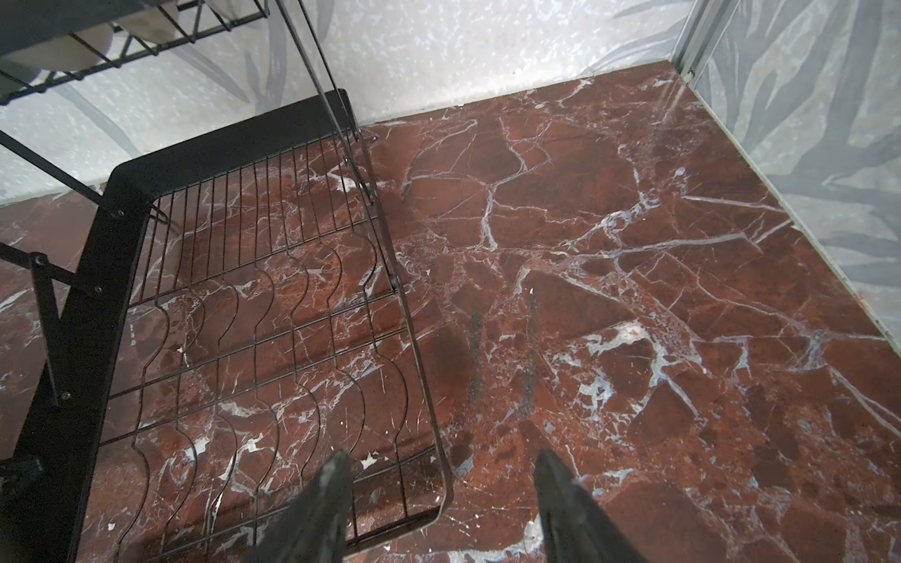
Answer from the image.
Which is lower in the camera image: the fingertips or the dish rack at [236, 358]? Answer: the fingertips
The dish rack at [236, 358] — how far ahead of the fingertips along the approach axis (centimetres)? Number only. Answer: 18.4
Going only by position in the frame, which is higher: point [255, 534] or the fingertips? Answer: the fingertips
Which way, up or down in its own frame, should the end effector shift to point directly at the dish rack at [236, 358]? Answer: down
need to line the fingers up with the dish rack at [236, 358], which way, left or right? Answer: left
